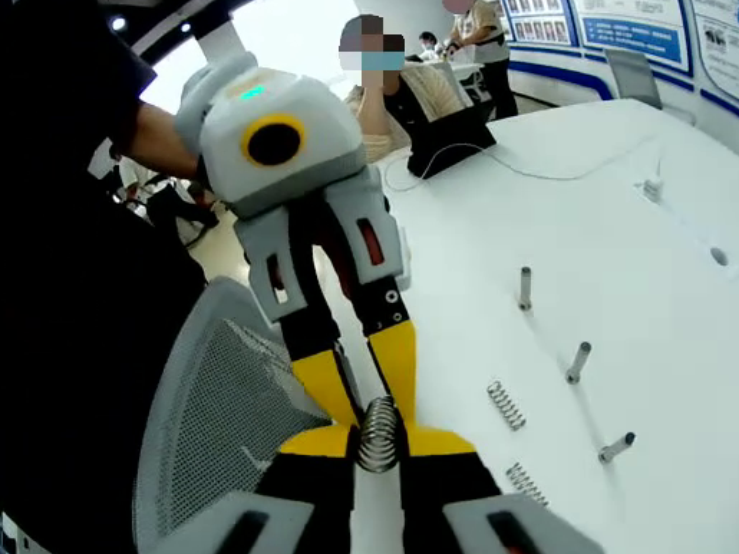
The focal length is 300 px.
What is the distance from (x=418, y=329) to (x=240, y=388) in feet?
0.704

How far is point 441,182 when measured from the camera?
0.576 m

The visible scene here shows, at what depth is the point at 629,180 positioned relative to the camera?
1.262ft

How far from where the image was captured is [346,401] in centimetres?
12.4

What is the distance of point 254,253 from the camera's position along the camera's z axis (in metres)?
0.148

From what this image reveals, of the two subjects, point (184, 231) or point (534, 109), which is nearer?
point (534, 109)

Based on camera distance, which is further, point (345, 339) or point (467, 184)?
point (467, 184)

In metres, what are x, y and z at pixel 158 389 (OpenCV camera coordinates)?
(-0.196, 0.102, 0.215)

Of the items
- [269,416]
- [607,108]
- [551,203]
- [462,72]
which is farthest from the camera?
[462,72]

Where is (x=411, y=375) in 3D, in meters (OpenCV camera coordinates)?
(0.017, 0.041, 0.122)

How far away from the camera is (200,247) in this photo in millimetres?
2962

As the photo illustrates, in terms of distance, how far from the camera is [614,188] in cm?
38.5

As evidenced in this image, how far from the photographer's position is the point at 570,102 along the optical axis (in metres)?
2.081

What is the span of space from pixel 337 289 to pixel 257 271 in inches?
12.17

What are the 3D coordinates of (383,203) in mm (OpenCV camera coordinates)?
(7, -37, 147)

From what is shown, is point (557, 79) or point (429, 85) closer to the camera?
point (429, 85)

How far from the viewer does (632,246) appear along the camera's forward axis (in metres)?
0.300

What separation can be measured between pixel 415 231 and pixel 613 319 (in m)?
0.328

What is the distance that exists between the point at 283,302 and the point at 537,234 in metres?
0.380

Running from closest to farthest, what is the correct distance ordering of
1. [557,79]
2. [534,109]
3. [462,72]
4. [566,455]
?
[566,455], [462,72], [557,79], [534,109]

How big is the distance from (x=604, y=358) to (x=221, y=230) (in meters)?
3.434

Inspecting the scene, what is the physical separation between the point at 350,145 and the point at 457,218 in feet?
1.246

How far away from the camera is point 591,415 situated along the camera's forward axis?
0.200 m
